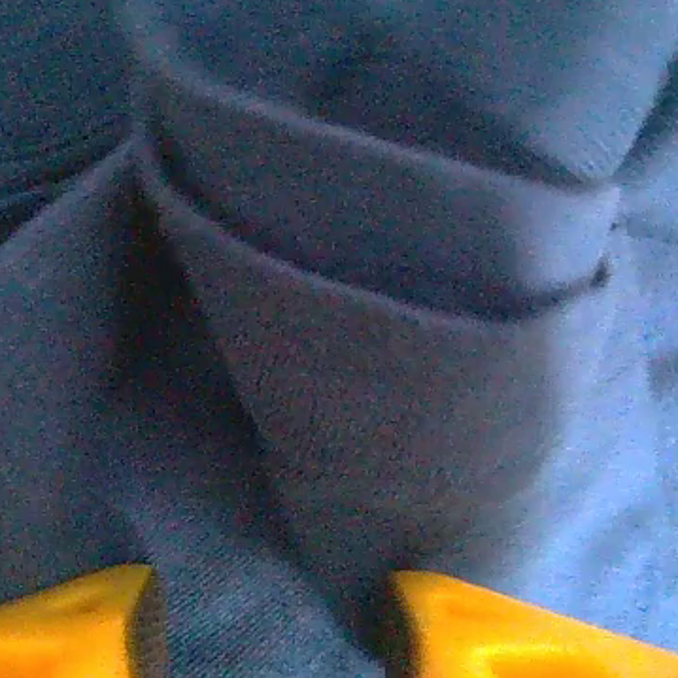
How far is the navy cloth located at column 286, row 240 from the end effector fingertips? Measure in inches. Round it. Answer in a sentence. The Euclidean distance from the gripper fingertips to the navy cloth located at column 286, row 240 is 2 inches.
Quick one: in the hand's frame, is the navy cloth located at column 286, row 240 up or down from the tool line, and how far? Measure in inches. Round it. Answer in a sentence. For the arm to point straight at the navy cloth located at column 286, row 240, its up/down shift in gripper coordinates is 2 inches up.
